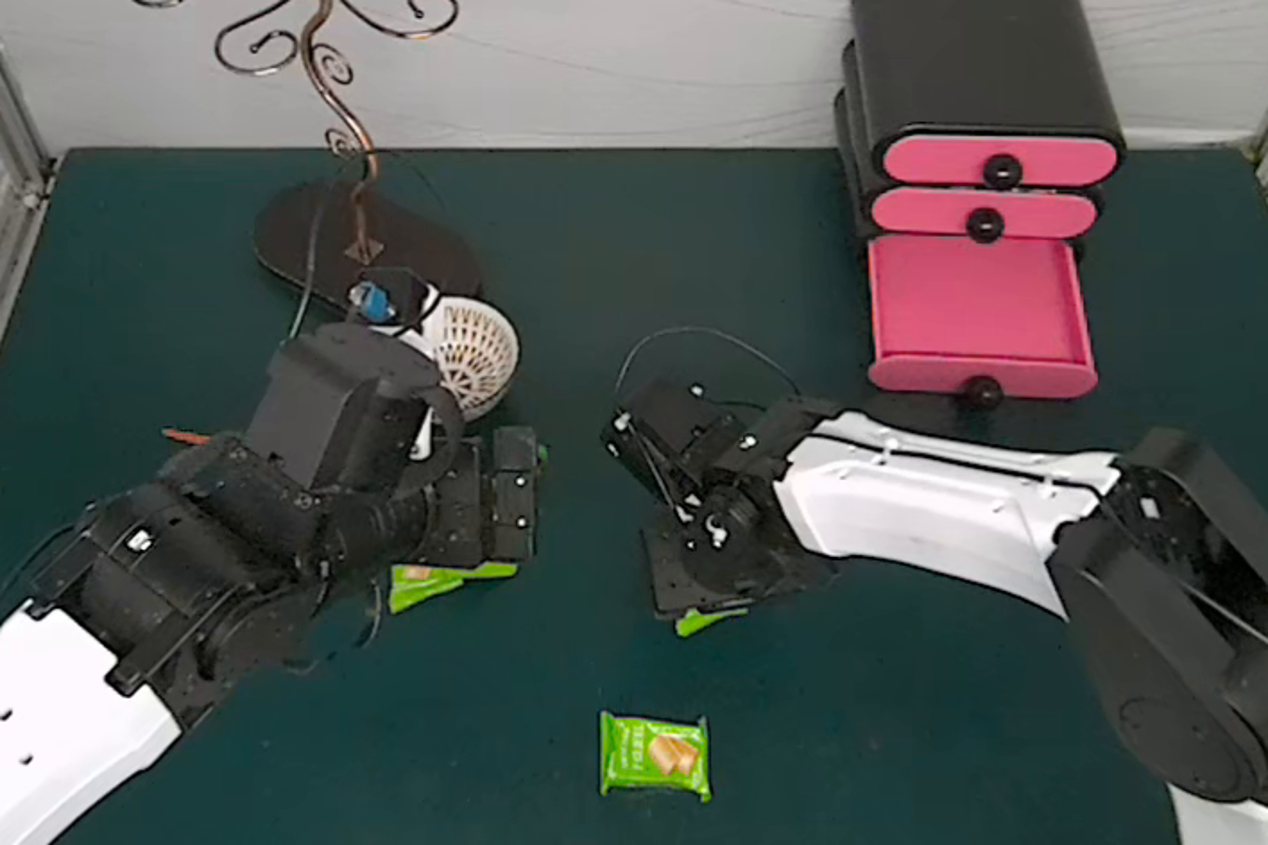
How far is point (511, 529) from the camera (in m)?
0.660
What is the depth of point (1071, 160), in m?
1.036
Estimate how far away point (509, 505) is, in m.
0.659
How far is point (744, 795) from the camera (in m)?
0.864
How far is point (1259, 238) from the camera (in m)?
1.198
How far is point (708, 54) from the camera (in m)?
1.197
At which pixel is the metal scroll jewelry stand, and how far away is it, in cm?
(310, 240), 114.9 cm
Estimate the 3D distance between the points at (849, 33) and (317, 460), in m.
0.779
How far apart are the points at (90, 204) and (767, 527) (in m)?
0.779
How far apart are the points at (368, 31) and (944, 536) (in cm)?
49.0
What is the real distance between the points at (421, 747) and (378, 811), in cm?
4.8
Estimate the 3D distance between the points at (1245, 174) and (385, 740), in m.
0.954
